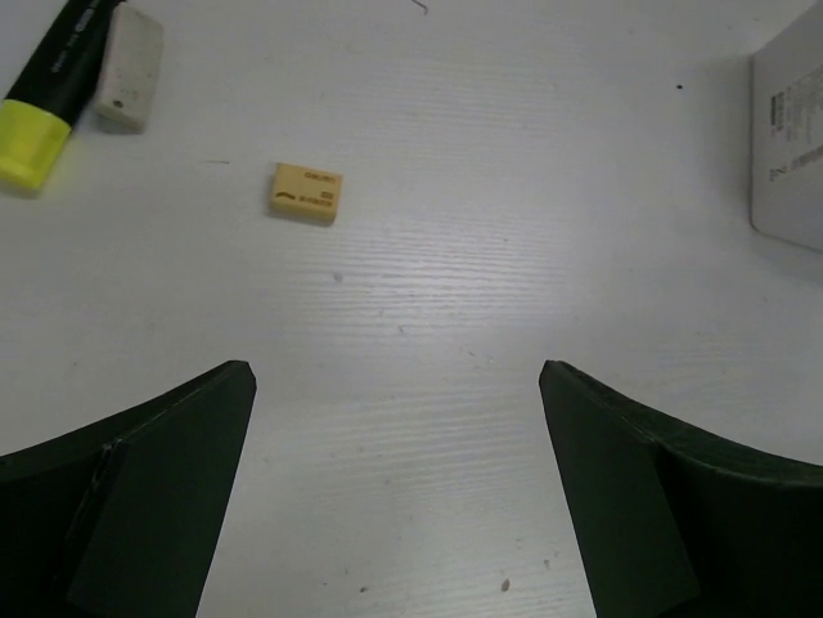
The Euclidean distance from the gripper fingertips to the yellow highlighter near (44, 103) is 20.4cm.
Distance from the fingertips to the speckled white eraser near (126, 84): 19.5cm.
